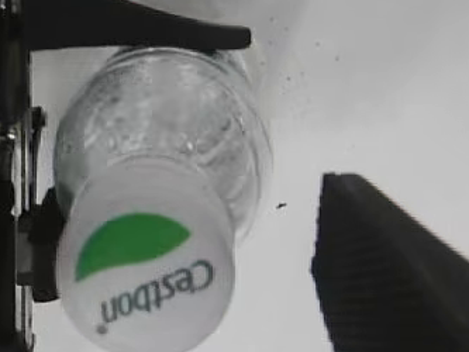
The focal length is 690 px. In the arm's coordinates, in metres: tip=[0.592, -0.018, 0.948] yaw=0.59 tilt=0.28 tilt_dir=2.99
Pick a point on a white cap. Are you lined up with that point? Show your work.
White cap: pixel (144, 271)
Where the gripper would land: (148, 227)
Gap right in the picture: about -0.001 m
Gap up in the picture: about -0.007 m
Picture right, in the arm's axes = (cos(yaw), sin(yaw)) = (cos(0.59), sin(0.59)) = (0.831, 0.556)
Picture up, in the arm's axes = (-sin(yaw), cos(yaw)) = (-0.556, 0.831)
Move = gap right * picture right + gap up * picture up = -0.001 * (0.831, 0.556) + (-0.007) * (-0.556, 0.831) = (0.003, -0.006) m
New position = tip + move = (0.592, -0.018) + (0.003, -0.006) = (0.595, -0.024) m
Distance to move = sqrt(0.003^2 + (-0.006)^2) = 0.007 m
Lined up (within 0.02 m)? 0.007 < 0.02, so yes
